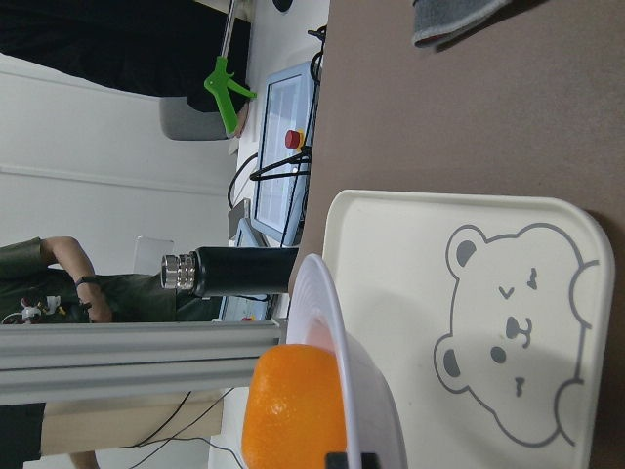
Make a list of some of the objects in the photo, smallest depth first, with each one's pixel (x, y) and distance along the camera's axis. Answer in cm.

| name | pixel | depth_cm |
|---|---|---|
| orange fruit | [294, 413] | 16.8 |
| white bear tray | [484, 319] | 25.2 |
| black bottle | [205, 272] | 55.4 |
| red emergency stop button | [294, 139] | 66.0 |
| green grabber tool | [219, 82] | 95.6 |

